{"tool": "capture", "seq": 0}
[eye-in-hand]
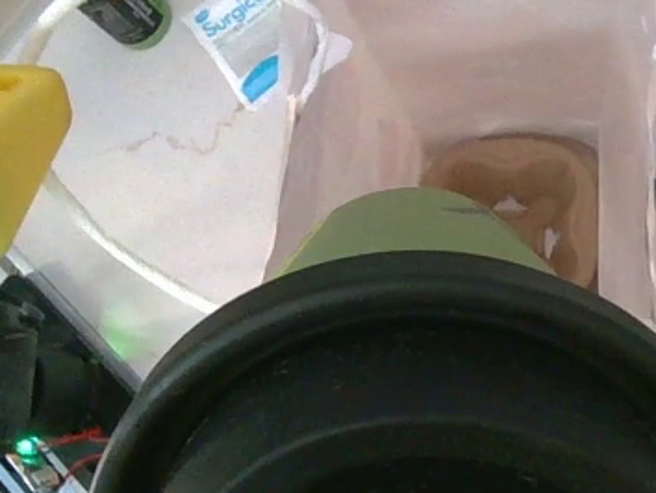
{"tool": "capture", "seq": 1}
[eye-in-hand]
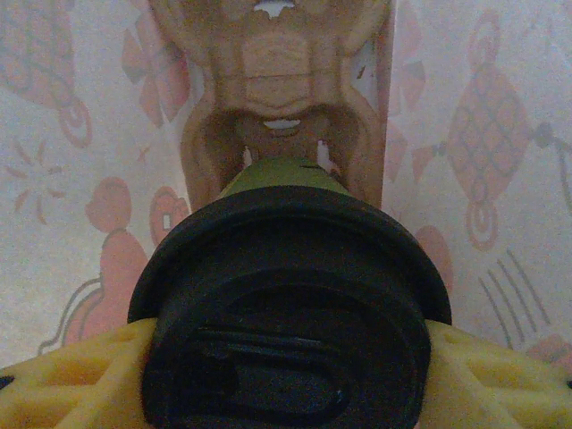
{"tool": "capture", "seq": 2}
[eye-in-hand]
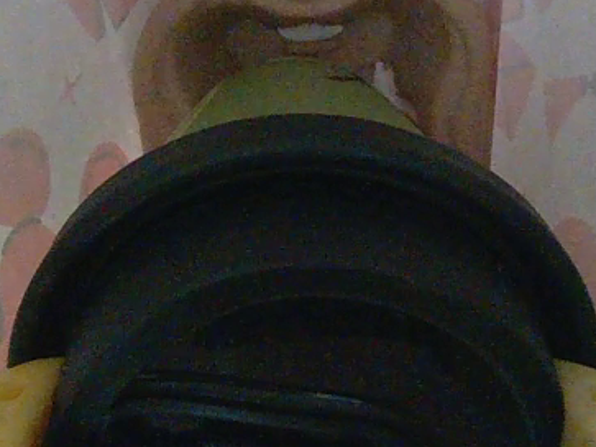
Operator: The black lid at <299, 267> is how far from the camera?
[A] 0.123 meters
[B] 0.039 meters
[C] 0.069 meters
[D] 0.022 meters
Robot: C
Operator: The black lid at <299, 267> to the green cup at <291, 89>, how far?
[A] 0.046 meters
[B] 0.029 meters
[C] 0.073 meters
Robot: C
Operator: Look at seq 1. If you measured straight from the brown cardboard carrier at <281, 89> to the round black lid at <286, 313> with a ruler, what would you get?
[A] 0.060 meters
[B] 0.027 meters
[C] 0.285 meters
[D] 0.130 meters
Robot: D
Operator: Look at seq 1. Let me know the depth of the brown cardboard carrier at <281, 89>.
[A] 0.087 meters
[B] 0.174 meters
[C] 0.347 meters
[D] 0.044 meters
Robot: B
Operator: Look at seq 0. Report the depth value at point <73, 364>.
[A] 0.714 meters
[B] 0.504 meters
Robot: B
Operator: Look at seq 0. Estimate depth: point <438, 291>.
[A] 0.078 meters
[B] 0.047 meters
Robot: A
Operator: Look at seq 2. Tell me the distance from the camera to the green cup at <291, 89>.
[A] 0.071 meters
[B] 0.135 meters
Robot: B
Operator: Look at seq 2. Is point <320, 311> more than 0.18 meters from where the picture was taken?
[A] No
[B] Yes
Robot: A
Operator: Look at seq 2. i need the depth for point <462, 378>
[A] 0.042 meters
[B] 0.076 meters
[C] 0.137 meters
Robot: B
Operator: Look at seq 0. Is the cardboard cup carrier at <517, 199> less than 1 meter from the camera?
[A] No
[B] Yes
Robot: B
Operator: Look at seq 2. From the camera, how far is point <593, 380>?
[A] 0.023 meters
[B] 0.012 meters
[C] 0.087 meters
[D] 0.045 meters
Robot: C
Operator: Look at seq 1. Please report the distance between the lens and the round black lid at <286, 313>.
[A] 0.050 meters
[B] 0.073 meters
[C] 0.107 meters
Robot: B
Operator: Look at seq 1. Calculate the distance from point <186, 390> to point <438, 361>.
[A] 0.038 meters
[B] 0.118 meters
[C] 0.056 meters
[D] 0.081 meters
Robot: C
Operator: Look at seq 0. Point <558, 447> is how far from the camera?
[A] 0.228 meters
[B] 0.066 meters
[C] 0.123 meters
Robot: B
